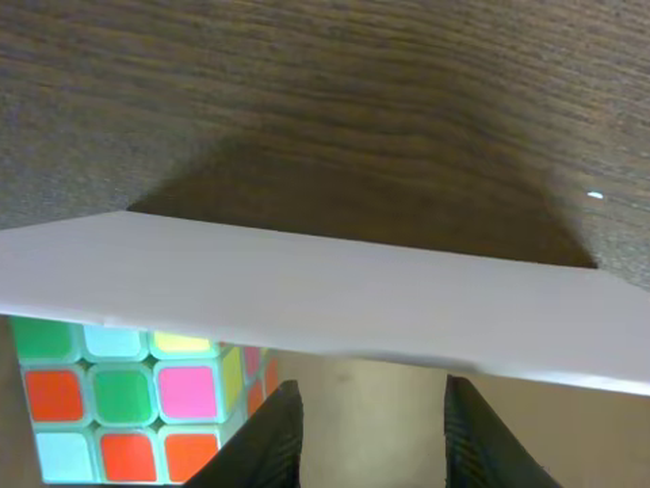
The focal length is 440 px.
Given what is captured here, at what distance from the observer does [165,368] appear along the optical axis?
0.12 metres

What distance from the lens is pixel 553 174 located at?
154 mm

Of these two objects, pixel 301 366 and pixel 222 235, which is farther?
pixel 301 366

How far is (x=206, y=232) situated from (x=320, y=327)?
0.286ft

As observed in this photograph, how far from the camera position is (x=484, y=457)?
0.06 metres

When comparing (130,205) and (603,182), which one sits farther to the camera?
(130,205)

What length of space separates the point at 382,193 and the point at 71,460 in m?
0.13

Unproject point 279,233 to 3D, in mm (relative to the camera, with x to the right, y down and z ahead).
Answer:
(-16, -4, 165)

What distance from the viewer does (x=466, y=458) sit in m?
0.07

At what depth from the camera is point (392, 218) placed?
164mm

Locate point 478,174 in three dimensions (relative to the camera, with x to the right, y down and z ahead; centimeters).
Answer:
(5.7, -2.6, 15.7)

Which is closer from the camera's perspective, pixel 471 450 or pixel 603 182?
pixel 471 450

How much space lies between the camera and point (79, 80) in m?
0.17

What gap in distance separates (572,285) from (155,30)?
0.549ft

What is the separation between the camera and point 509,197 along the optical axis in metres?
0.16

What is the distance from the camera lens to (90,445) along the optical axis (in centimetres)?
12.7

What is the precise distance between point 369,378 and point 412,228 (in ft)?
0.20
